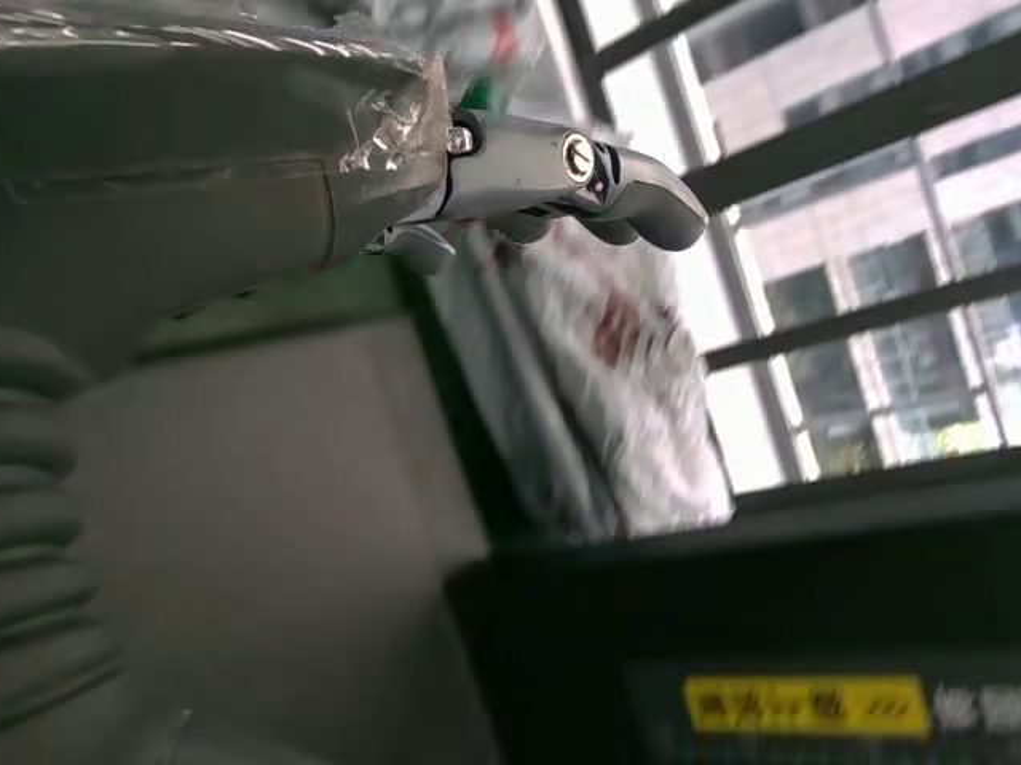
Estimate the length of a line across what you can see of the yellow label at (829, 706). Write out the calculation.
Real span ≈ 10.2 cm
Edge pixels: (688, 706), (926, 706)
Apparent span = 926 − 688 = 238 px
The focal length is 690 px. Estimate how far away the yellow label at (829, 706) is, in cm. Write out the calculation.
Depth = focal length × real span ÷ apparent span = 690 × 10.2 ÷ 238 = 29.6 cm
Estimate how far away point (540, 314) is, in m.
0.474
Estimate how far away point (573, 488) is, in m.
0.485
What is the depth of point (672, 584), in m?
0.321
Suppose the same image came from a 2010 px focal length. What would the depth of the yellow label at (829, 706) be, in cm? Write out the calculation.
Depth = focal length × real span ÷ apparent span = 2010 × 10.2 ÷ 238 = 86.1 cm
